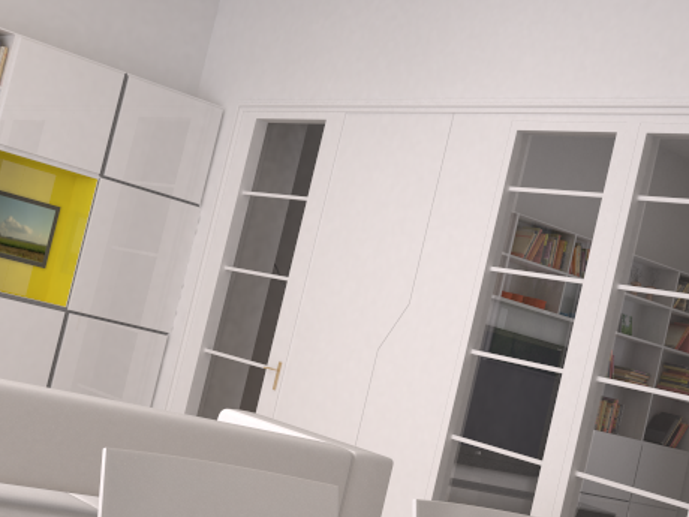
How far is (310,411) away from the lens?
7.09m

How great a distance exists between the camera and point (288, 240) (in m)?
9.08

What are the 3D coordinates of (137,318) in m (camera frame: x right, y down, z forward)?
(-1.28, 0.37, 8.13)

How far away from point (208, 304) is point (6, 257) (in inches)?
49.3

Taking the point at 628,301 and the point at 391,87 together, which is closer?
the point at 628,301

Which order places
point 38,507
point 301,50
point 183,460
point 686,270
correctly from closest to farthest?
1. point 183,460
2. point 38,507
3. point 686,270
4. point 301,50

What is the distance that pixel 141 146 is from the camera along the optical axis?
8.03 m

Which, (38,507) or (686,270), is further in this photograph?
(686,270)

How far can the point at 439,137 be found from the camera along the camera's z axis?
22.3 feet

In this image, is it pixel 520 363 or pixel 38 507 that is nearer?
pixel 38 507

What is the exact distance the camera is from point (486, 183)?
6.48 m

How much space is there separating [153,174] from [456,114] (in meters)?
2.21

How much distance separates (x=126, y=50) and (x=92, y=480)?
508 centimetres

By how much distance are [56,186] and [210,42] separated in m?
1.49

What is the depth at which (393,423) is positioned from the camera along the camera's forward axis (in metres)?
6.59

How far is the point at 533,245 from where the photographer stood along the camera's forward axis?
6.22 meters

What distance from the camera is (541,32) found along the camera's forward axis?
6433mm

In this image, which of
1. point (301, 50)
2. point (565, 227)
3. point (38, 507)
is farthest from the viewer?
point (301, 50)

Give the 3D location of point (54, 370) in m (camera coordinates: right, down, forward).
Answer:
(-1.73, 0.67, 7.83)

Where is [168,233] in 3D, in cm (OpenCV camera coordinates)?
(-110, -16, 821)

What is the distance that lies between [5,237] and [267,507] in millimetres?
5952

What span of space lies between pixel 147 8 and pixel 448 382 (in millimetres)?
3462

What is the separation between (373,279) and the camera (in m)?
6.95
